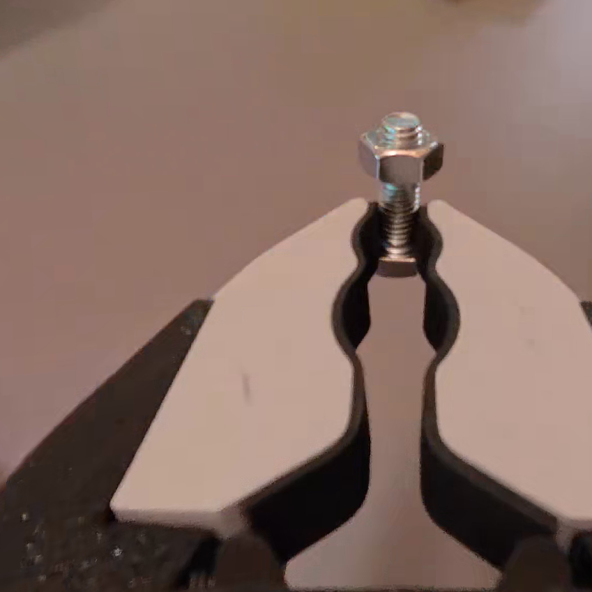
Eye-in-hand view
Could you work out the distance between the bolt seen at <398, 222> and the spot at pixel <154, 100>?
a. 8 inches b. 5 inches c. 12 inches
c.
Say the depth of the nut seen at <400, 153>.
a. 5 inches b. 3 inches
a.
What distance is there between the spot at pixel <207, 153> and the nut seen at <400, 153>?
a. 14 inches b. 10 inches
b.
